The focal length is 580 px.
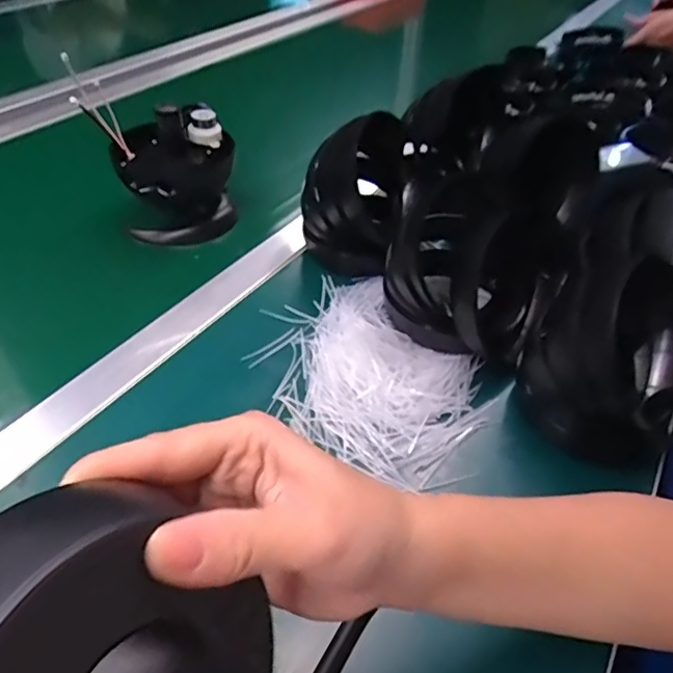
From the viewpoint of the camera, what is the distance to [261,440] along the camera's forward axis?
0.20 meters

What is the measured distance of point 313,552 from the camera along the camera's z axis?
166mm

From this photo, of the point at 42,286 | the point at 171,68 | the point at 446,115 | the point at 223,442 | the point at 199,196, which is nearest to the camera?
the point at 223,442

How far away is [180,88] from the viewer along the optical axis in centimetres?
148.6

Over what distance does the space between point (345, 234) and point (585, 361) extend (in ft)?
0.75

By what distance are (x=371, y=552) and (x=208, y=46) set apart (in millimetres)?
1609

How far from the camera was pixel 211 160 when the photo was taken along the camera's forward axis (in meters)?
0.58

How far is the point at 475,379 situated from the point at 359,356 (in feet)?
0.31

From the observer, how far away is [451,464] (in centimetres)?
39.0

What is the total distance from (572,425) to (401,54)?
1.62 metres

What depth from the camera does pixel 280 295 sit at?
0.52 metres

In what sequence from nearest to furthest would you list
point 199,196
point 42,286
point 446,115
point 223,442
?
point 223,442, point 199,196, point 446,115, point 42,286

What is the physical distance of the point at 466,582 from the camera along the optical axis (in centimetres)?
21.5

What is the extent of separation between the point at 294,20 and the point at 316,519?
145.9 cm

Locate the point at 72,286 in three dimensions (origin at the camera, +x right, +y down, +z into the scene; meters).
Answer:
(-0.394, -0.075, 0.860)

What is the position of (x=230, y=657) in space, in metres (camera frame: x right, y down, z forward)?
(-0.031, 0.095, 0.170)

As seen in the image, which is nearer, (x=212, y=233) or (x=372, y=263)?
(x=372, y=263)

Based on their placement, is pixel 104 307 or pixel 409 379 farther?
pixel 104 307

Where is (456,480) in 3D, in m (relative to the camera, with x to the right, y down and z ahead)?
(0.079, 0.095, 0.381)

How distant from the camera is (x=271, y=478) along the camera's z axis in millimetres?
193

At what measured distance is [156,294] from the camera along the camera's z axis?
3.017 ft

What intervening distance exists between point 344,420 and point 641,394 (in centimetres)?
21.1

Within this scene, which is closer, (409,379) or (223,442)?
(223,442)
